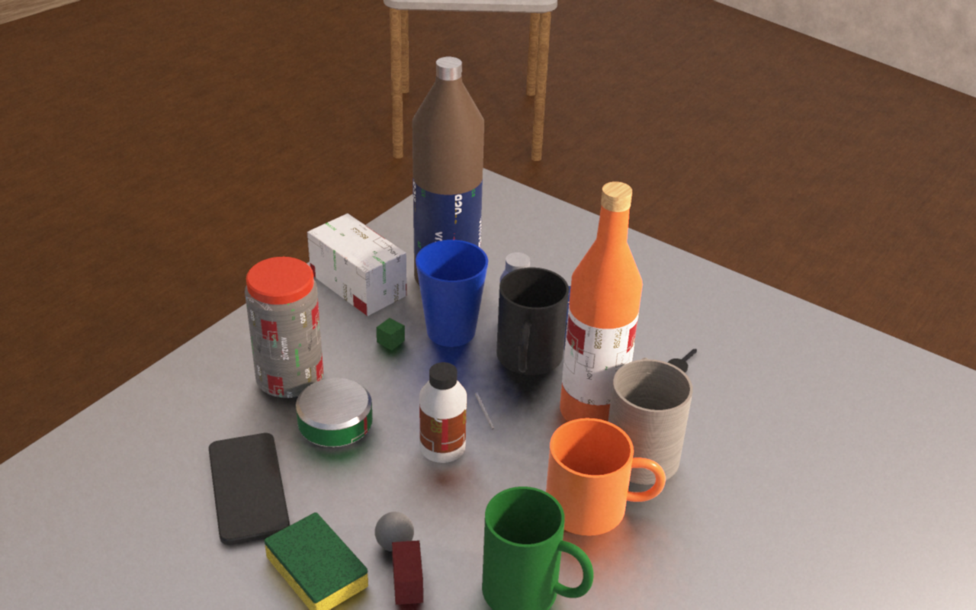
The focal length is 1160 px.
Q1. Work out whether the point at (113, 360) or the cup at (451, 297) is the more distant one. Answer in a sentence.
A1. Comparing the point at (113, 360) with the cup at (451, 297), the object at greater depth is the point at (113, 360).

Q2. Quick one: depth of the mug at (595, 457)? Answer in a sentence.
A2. Seen from the camera, the mug at (595, 457) lies at a depth of 1.25 m.

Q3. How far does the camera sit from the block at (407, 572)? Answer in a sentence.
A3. The distance between the camera and the block at (407, 572) comes out to 1.12 m.

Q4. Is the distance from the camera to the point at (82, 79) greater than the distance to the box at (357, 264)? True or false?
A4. True

